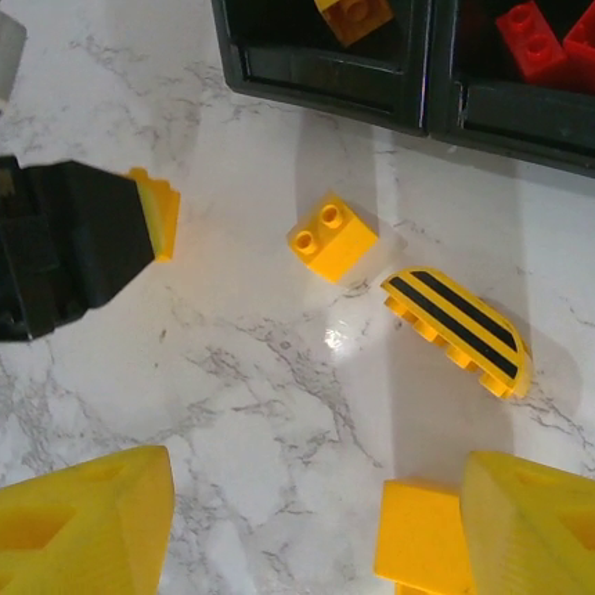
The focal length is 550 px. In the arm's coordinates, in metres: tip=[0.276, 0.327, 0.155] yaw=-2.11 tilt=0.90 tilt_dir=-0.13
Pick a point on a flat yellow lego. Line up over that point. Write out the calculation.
Flat yellow lego: pixel (422, 540)
Spot straight below the gripper: (480, 478)
Error right in the picture ≈ -0.015 m
Error up in the picture ≈ -0.020 m
Picture right, in the arm's axes = (cos(yaw), sin(yaw)) = (cos(-2.11), sin(-2.11)) = (-0.513, -0.858)
Picture up, in the arm's axes = (-sin(yaw), cos(yaw)) = (0.858, -0.513)
Move = error right × picture right + error up × picture up = -0.015 × (-0.513, -0.858) + (-0.020) × (0.858, -0.513) = (-0.009, 0.023) m
Goal = tip + move = (0.276, 0.327) + (-0.009, 0.023) = (0.267, 0.350) m
Distance to move = √((-0.009)² + 0.023²) = 0.025 m
Already lined up (within 0.02 m)? 0.025 ≥ 0.02, so no
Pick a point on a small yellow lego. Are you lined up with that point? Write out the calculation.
Small yellow lego: pixel (335, 237)
Spot straight below the gripper: (480, 478)
Error right in the picture ≈ -0.045 m
Error up in the picture ≈ 0.098 m
Picture right, in the arm's axes = (cos(yaw), sin(yaw)) = (cos(-2.11), sin(-2.11)) = (-0.513, -0.858)
Picture up, in the arm's axes = (-sin(yaw), cos(yaw)) = (0.858, -0.513)
Move = error right × picture right + error up × picture up = -0.045 × (-0.513, -0.858) + 0.098 × (0.858, -0.513) = (0.107, -0.012) m
Goal = tip + move = (0.276, 0.327) + (0.107, -0.012) = (0.383, 0.315) m
Distance to move = √(0.107² + (-0.012)²) = 0.108 m
Lined up (within 0.02 m)? 0.108 ≥ 0.02, so no
